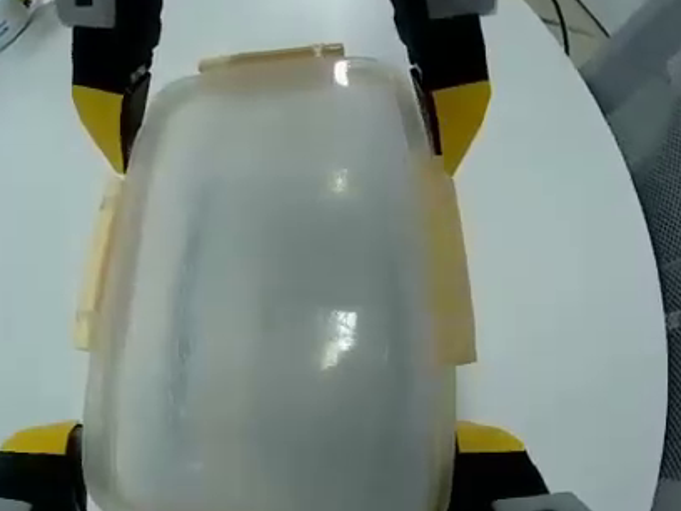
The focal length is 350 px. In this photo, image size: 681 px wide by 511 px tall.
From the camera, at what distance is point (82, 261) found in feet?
0.57

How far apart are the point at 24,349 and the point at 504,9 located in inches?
19.46

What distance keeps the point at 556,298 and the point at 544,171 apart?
3.10 inches

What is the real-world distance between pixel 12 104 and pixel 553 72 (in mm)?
563

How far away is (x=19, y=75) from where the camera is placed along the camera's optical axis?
0.28m

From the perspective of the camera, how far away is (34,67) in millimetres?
278

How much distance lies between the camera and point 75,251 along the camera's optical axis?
0.580ft

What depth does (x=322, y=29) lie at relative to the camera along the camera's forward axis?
0.24m

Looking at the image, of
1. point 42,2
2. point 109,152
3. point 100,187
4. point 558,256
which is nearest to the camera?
point 109,152

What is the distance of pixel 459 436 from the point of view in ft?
0.32

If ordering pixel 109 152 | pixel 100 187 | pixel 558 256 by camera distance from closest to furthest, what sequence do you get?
pixel 109 152
pixel 558 256
pixel 100 187

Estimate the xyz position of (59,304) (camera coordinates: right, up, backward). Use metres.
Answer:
(-0.169, -0.030, -0.164)

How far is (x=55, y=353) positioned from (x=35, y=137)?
215mm

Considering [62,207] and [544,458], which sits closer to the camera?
[544,458]

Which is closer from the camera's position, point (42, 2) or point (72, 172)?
point (72, 172)

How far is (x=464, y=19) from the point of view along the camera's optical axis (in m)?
0.08

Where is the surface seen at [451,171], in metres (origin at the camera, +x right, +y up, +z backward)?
(0.043, 0.032, -0.129)

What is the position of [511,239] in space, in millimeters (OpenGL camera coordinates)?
(92, 9, -174)

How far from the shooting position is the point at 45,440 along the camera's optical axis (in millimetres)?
63

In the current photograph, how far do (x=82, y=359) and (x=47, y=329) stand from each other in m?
0.04

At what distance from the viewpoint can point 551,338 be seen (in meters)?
0.15

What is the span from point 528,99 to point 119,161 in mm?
255
